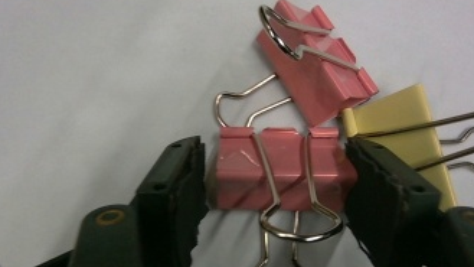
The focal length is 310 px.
Can you estimate how long the pink clip located at [329, 87] is in cm?
=> My estimate is 4.2cm.
What distance is the pink clip located at [329, 87] from the camera at in cm?
=> 10.1cm.
